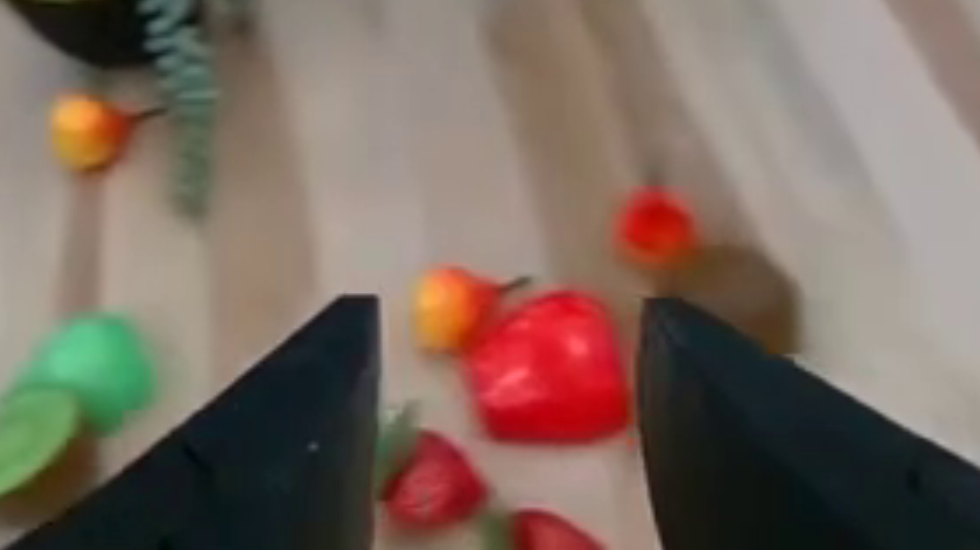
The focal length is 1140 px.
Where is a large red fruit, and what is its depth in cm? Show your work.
Position in the image: (547, 373)
Endpoints: (469, 390), (616, 356)
Span in the image = √((616 − 469)² + (390 − 356)²) = 151 px
Real span ≈ 5.1 cm
Distance from the camera = focal length × real span / span in the image = 1140 × 5.1 / 151 = 38.5 cm
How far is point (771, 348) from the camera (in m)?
0.384
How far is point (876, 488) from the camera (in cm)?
6.7
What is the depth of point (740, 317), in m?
0.382
